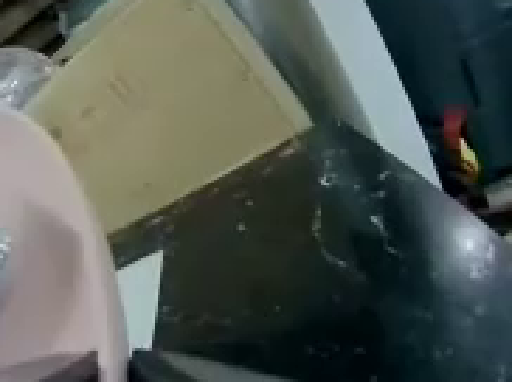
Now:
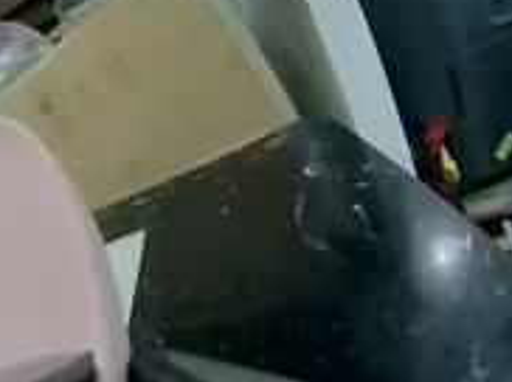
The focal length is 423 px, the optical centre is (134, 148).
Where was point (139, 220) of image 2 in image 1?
[156, 240]
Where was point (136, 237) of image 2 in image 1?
[154, 258]
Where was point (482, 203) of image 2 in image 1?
[504, 192]
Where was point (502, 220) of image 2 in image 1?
out of view
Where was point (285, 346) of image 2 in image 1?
[308, 372]
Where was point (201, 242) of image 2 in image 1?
[219, 262]
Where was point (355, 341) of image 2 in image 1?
[379, 364]
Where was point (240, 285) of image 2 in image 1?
[260, 307]
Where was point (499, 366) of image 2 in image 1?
out of view
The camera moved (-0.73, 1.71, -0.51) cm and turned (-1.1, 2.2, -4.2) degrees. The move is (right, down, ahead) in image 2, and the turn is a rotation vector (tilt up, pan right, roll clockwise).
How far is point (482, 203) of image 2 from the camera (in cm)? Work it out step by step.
Match in image 1: (504, 192)
Lens distortion: too large to triangulate
Estimated depth ≈ 83.6 cm
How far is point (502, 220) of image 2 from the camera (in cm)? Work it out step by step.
Match in image 1: out of view, so can't triangulate
Estimated depth ≈ 79.9 cm
